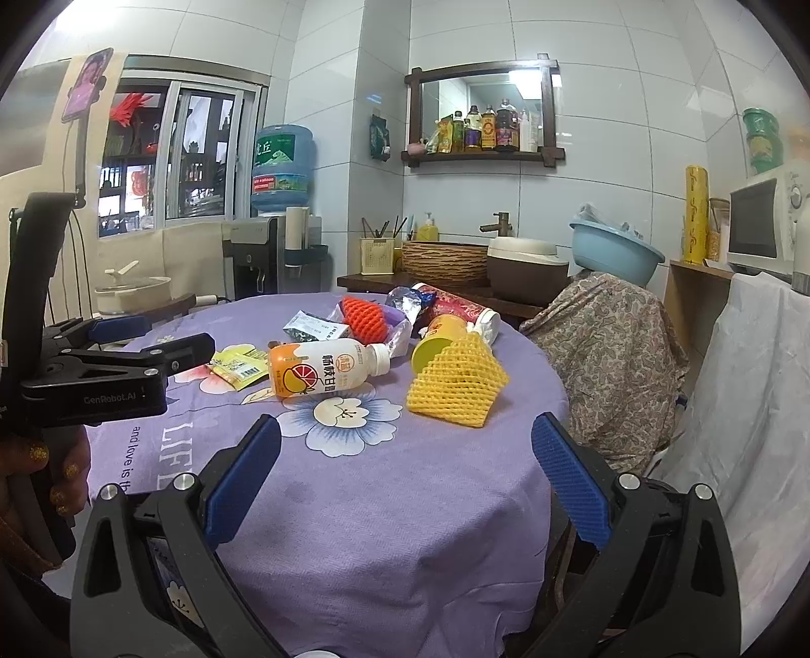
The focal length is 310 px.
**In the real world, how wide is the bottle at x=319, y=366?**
2.3 inches

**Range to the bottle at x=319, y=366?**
12.9 inches

